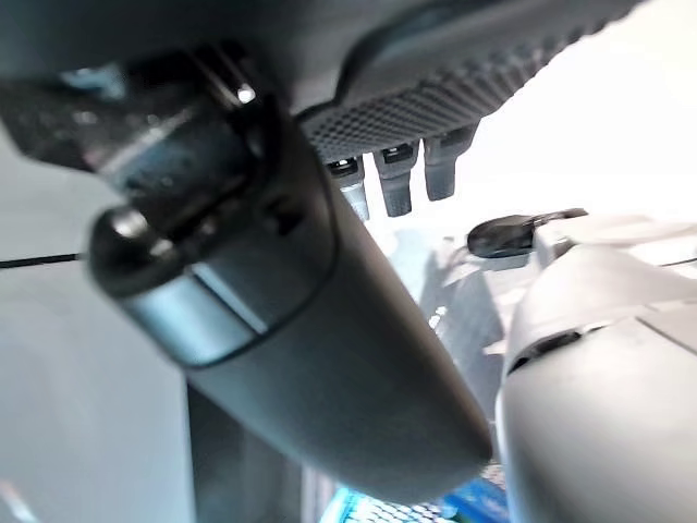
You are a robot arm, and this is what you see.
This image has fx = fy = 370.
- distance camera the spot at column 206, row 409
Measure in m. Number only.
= 0.493
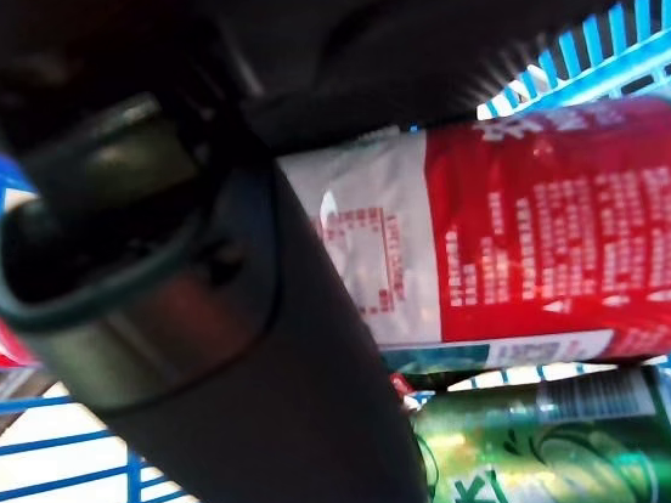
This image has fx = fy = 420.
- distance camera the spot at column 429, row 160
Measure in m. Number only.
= 0.078
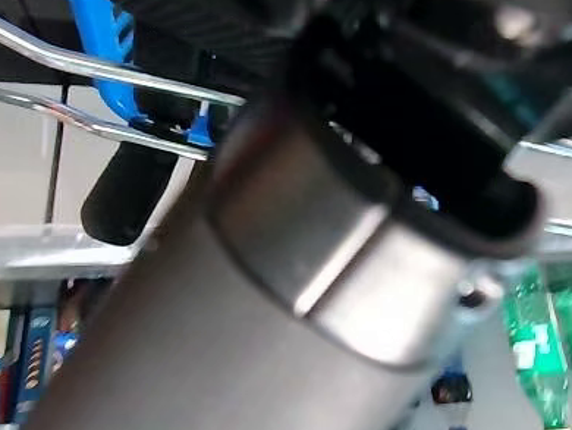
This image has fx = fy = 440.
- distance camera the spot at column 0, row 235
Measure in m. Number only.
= 0.426
